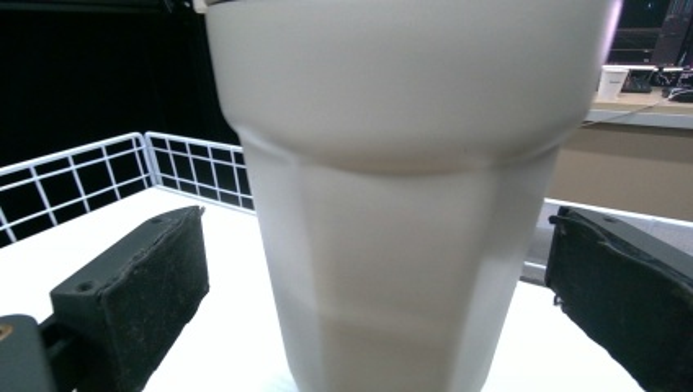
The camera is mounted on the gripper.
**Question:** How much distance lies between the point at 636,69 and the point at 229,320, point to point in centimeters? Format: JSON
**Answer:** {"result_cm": 182.1}

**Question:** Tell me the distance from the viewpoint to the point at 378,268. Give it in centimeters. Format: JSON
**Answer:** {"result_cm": 6.4}

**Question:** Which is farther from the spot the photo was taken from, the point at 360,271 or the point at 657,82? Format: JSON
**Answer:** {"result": "point at 657,82"}

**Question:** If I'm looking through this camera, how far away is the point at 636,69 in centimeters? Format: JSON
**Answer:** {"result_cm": 140.6}

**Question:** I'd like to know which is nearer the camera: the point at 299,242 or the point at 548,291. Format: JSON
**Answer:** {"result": "point at 299,242"}

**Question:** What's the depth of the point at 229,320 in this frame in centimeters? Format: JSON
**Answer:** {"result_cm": 17.5}

